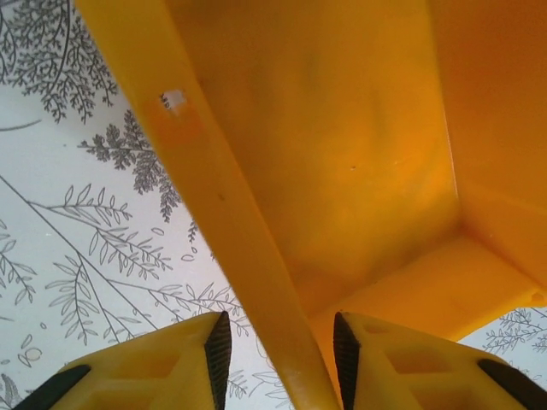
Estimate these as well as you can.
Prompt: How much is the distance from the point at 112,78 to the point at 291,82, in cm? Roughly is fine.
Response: 6 cm

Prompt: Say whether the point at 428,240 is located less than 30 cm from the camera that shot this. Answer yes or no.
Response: Yes

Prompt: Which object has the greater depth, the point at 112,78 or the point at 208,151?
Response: The point at 112,78

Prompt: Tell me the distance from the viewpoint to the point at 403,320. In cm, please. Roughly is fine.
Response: 15 cm

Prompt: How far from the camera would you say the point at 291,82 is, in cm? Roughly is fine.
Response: 13 cm

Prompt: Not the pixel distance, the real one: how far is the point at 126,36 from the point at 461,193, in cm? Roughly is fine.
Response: 16 cm

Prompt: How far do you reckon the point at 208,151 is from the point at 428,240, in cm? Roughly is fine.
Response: 15 cm

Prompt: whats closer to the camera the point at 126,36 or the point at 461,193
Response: The point at 126,36

